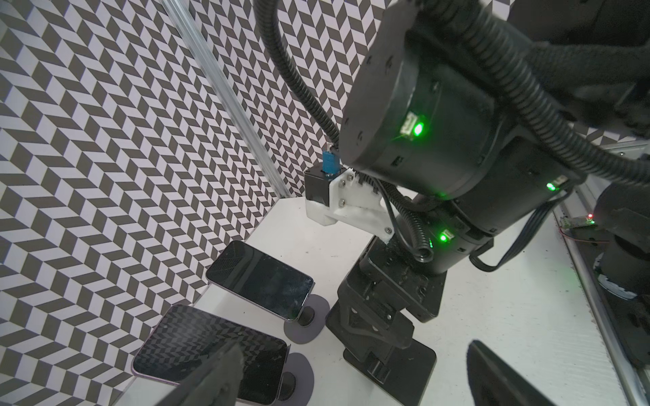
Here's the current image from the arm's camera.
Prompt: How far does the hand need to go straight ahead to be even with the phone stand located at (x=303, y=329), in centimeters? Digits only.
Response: 20.7

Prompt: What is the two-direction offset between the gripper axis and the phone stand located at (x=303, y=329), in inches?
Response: 3.0 left and 9.4 down

